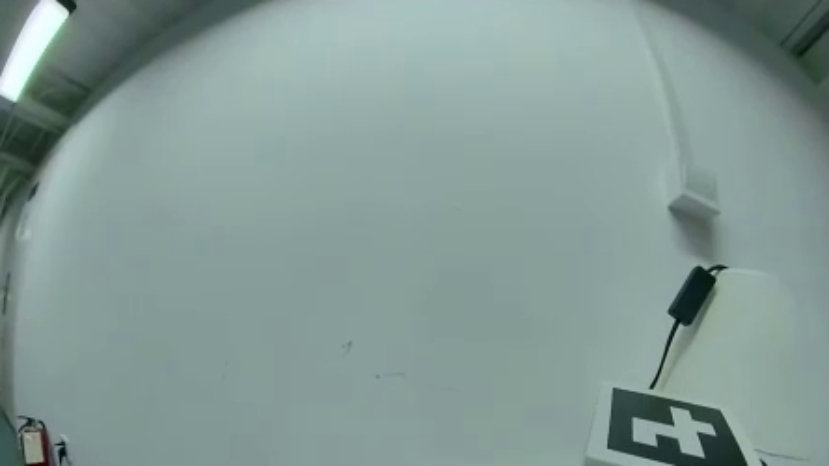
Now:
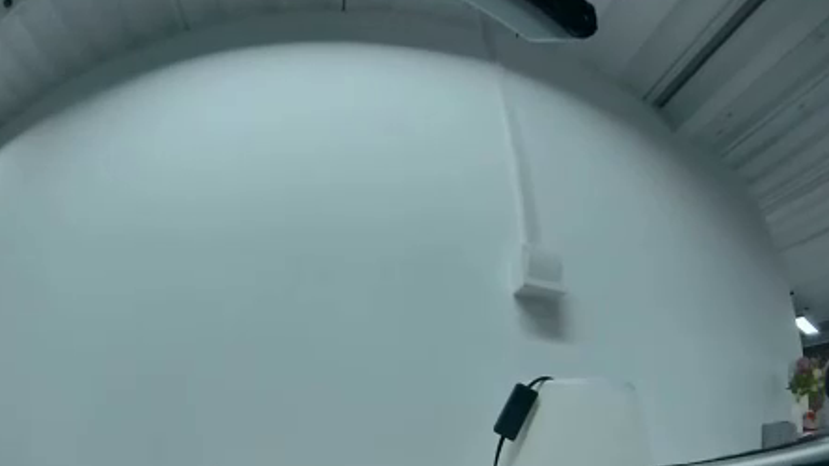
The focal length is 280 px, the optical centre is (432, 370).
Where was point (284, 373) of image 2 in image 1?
[432, 253]
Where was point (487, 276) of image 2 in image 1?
[641, 183]
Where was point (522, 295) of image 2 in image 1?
[678, 208]
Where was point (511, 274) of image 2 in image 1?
[665, 187]
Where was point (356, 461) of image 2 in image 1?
[499, 348]
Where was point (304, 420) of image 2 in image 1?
[450, 300]
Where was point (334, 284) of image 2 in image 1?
[486, 172]
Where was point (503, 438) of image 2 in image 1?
[678, 323]
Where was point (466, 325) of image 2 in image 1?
[621, 227]
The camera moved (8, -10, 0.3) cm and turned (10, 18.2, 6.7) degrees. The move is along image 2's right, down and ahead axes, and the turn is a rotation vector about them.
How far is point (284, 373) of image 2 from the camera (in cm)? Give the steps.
Match in image 1: (432, 253)
Lens distortion: too large to triangulate
Estimated depth ≈ 39.8 cm
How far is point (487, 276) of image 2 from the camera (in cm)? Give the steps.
Match in image 1: (641, 183)
Lens distortion: too large to triangulate
Estimated depth ≈ 48.7 cm
